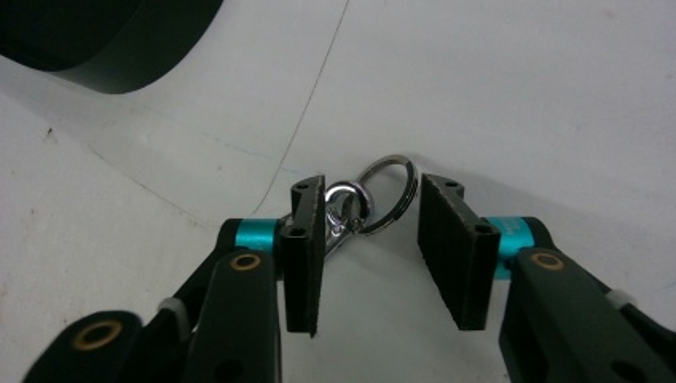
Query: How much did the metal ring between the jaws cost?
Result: The photo can't tell us what the ring cost.
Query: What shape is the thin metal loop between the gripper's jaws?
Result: It is a round ring.
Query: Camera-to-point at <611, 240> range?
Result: I'd say 3.8 inches.
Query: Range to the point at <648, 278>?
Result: It's roughly 3.7 inches from the lens.
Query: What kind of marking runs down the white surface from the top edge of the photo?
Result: A thin dark line
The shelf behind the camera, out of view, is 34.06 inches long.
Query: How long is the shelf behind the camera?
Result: The shelf is 34.06 inches long.
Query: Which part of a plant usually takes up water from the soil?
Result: The roots usually take up water from the soil.
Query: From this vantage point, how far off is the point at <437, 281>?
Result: I'd estimate 3.5 inches.
